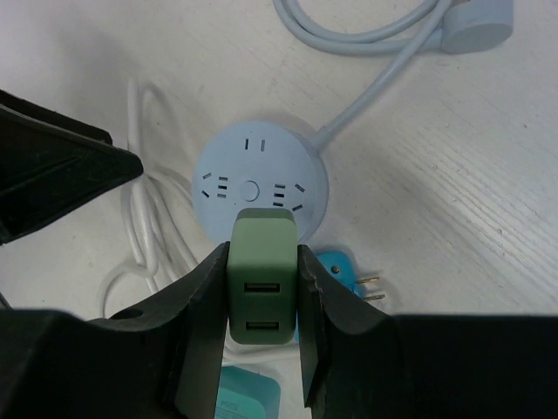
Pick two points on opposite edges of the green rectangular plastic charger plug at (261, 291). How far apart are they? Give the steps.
Actual size ≈ 5.5 cm
Edge pixels: (261, 209), (261, 343)
Size in pixels = 343 − 209 = 134 px
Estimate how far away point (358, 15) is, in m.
0.237
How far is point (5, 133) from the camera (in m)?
0.164
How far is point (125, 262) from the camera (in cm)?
33.0
